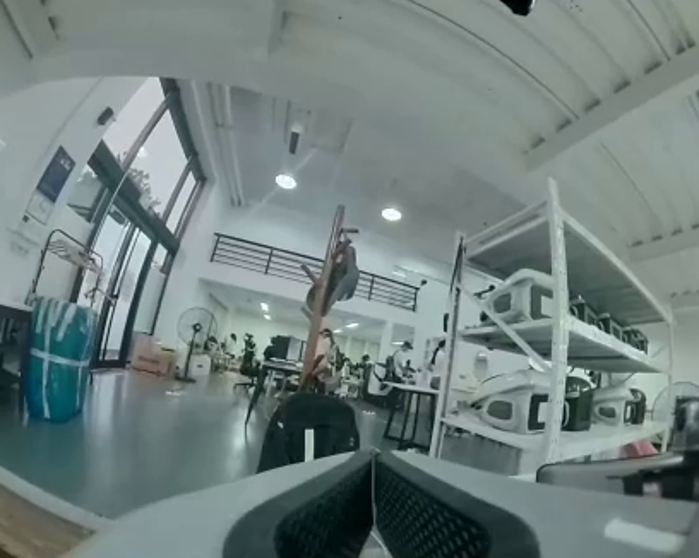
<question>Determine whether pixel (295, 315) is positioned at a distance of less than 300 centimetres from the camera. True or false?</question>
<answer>false</answer>
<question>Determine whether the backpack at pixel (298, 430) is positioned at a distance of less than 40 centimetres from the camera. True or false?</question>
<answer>false</answer>
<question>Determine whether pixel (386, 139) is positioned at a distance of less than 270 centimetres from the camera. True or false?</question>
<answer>false</answer>
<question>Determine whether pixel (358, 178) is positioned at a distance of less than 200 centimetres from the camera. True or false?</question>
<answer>false</answer>
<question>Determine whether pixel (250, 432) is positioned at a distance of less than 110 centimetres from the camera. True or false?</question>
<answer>false</answer>
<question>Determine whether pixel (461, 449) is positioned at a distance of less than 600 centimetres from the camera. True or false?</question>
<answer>true</answer>
